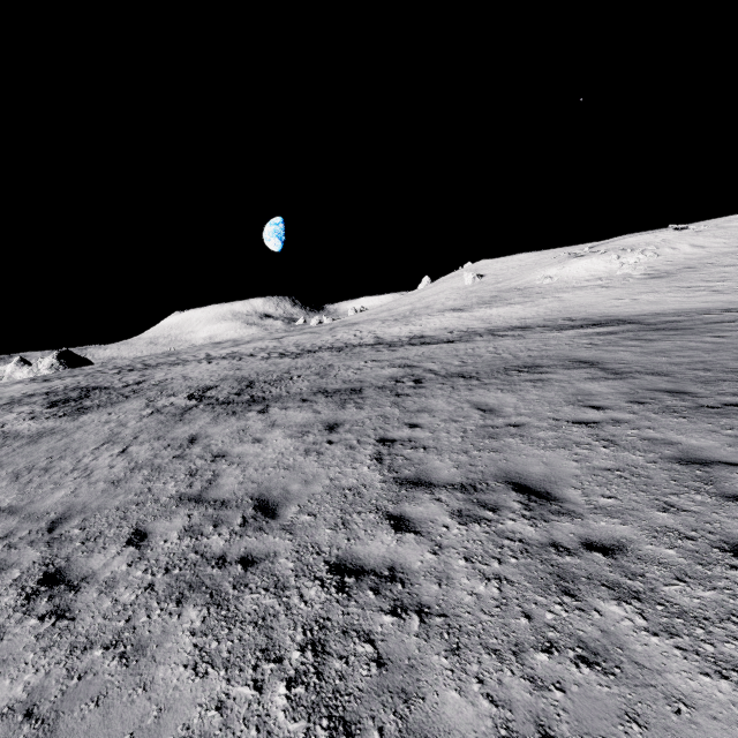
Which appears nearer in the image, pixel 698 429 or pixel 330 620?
pixel 330 620

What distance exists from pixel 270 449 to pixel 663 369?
10990 millimetres

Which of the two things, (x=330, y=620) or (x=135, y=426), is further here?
(x=135, y=426)

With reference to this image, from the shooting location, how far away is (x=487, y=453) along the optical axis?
22.2 ft

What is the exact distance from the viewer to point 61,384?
4172 centimetres

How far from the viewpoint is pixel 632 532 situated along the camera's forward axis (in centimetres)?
413

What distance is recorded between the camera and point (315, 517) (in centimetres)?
549

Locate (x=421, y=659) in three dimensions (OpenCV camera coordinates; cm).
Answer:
(43, 239, 304)

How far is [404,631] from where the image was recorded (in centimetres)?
332

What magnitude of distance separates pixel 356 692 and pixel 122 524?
5307 mm

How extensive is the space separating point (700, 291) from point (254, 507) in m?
35.2

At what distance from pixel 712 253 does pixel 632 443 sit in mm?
46563

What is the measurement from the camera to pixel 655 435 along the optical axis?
6.45m

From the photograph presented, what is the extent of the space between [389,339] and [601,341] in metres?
19.1

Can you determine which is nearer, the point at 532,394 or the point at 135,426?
the point at 532,394

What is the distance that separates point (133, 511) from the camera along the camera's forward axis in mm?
6672

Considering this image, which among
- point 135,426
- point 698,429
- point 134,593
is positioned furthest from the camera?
point 135,426

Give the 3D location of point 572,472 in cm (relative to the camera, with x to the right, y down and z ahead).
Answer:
(311, 158, 563)

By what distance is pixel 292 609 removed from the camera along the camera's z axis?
3.79 metres

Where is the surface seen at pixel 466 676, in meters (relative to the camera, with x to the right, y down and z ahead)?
(0.75, 2.37, 2.84)

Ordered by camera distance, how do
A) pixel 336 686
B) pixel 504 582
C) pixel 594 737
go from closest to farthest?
pixel 594 737 → pixel 336 686 → pixel 504 582

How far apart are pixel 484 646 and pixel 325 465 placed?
15.5 ft

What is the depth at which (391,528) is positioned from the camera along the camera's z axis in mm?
4910
